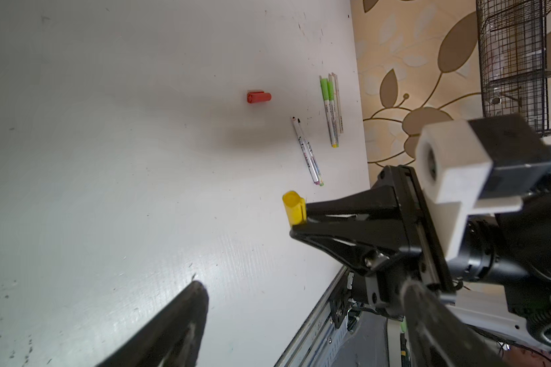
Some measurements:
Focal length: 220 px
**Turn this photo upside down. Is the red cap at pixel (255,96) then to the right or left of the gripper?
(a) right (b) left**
(a) right

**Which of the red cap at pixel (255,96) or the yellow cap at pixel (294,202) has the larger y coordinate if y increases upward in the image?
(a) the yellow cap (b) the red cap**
(b) the red cap

